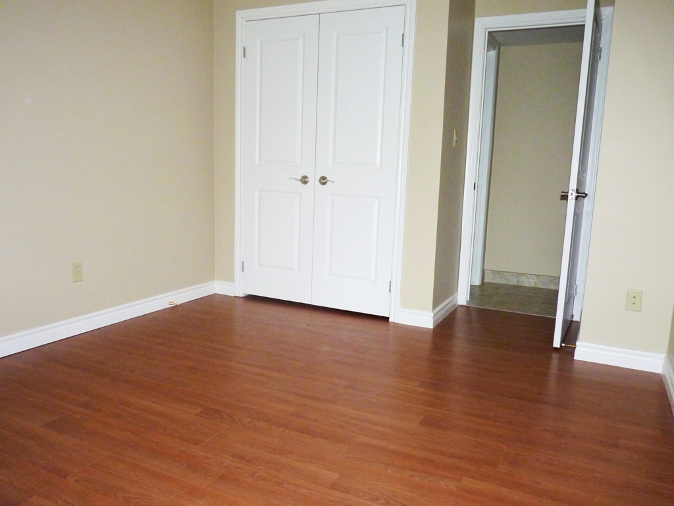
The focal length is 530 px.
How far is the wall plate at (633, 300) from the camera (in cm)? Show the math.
Opposite edges: (633, 289), (633, 311)
Real size ≈ 11.7 cm
Size in pixels = 311 - 289 = 22 px
Depth = focal length × real size / size in pixels = 530 × 11.7 / 22 = 281.9 cm
